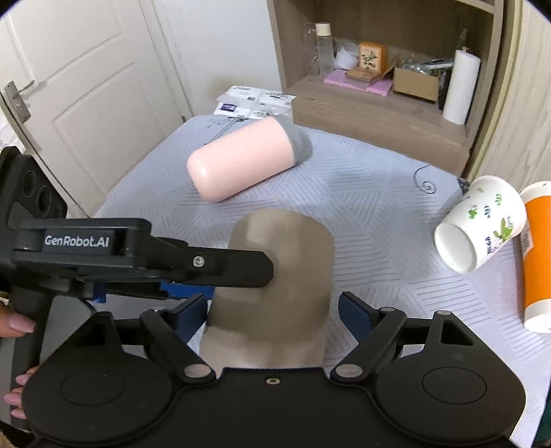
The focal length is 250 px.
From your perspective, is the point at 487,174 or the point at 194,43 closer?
the point at 487,174

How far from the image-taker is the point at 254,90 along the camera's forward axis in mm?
838

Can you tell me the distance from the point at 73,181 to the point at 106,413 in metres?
1.257

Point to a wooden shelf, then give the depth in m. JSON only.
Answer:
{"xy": [378, 103], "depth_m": 0.501}

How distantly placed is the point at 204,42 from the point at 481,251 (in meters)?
1.298

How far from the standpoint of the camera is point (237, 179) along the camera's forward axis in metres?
0.245

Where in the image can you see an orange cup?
(539, 255)

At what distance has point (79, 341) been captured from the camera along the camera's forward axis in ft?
0.200

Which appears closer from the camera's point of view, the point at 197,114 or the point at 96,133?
the point at 96,133

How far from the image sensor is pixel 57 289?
0.103 meters

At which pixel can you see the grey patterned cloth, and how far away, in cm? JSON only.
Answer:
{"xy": [361, 206], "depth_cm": 24.1}

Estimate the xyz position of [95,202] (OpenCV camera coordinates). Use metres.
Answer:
(-0.867, -0.180, 1.043)

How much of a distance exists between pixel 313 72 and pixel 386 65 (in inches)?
8.54

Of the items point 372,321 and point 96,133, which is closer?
point 372,321

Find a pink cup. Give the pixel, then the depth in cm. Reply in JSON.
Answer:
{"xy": [241, 160], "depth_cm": 23.7}

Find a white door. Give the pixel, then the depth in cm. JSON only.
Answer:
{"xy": [86, 86], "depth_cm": 74.9}

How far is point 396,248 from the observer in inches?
8.27

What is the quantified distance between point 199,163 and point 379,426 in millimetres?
243

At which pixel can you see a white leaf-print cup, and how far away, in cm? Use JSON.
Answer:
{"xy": [480, 224], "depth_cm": 15.2}

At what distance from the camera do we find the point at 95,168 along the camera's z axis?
97.8cm

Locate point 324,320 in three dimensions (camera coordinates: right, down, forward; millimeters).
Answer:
(27, 41, 125)

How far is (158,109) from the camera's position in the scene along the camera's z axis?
1148mm

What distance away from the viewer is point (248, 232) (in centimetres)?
12.9
